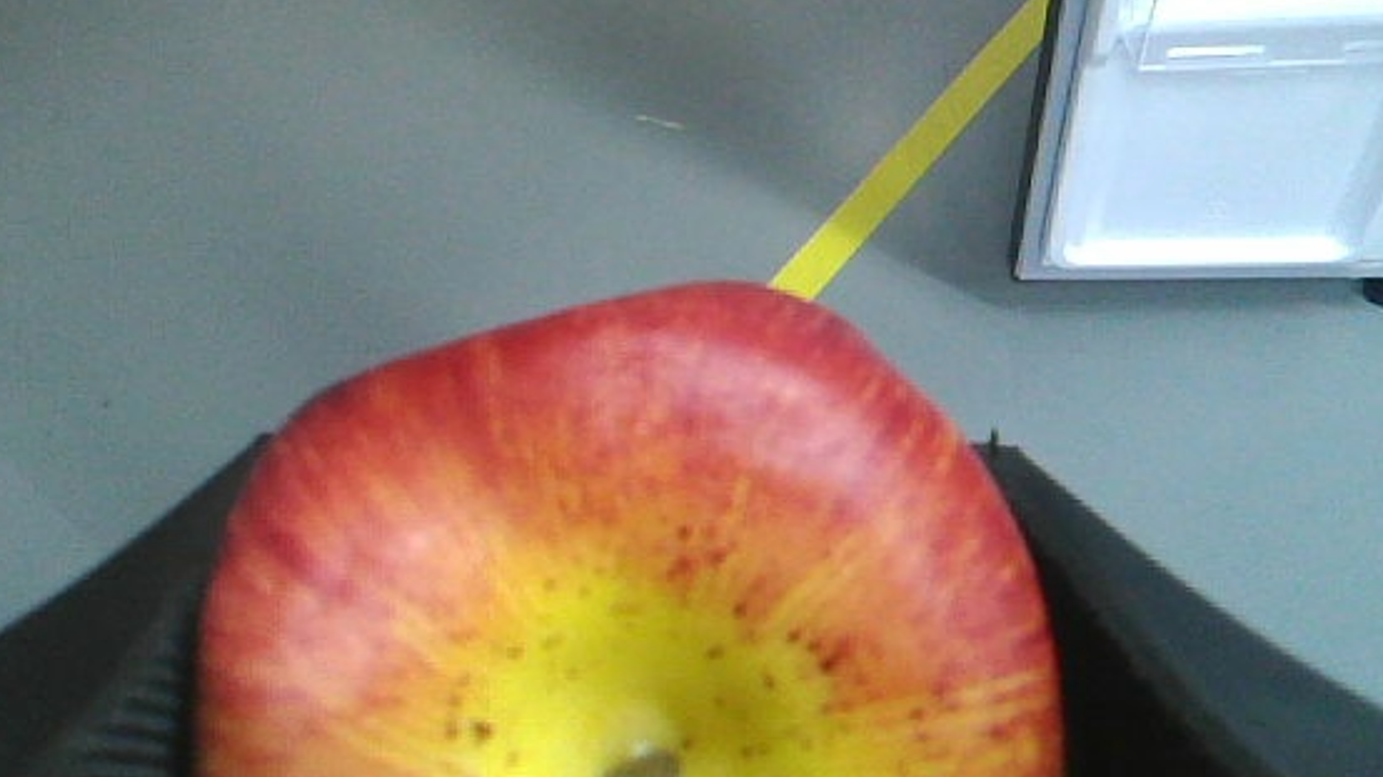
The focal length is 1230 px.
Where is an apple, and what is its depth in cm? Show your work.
Position in the image: (637, 573)
Opposite edges: (215, 570), (1032, 570)
Span in the image = 1032 - 215 = 817 px
Actual span ~ 5.9 cm
Distance = focal length * actual span / span in the image = 1230 * 5.9 / 817 = 8.9 cm
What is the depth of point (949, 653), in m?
0.087
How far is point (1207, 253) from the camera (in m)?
1.271
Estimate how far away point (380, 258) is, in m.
1.539
